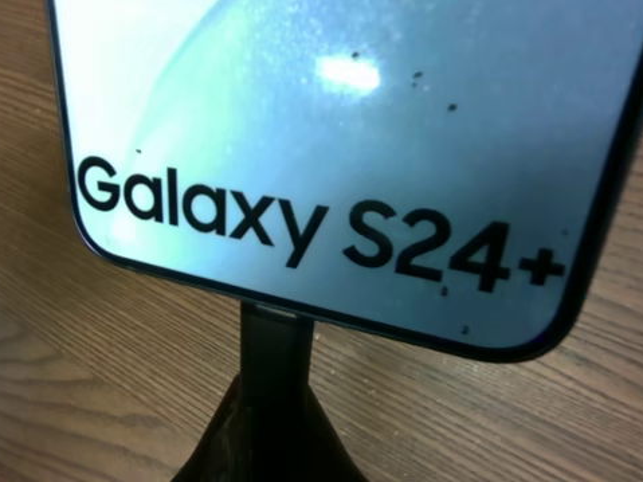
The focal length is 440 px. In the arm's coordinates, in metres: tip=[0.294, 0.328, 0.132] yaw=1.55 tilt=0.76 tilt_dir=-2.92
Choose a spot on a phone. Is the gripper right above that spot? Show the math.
Phone: at (349, 157)
Where the gripper would land: (342, 386)
Gap right in the picture ≈ 0.019 m
Gap up in the picture ≈ 0.030 m
Picture right, in the arm's axes = (cos(yaw), sin(yaw)) = (cos(1.55), sin(1.55)) = (0.021, 1.000)
Picture up, in the arm's axes = (-sin(yaw), cos(yaw)) = (-1.000, 0.021)
Move = gap right * picture right + gap up * picture up = 0.019 * (0.021, 1.000) + 0.030 * (-1.000, 0.021) = (-0.030, 0.020) m
Goal = tip + move = (0.294, 0.328) + (-0.030, 0.020) = (0.264, 0.348) m
Distance to move = sqrt((-0.030)^2 + 0.020^2) = 0.036 m
Lined up (within 0.02 m)? 0.036 >= 0.02, so no
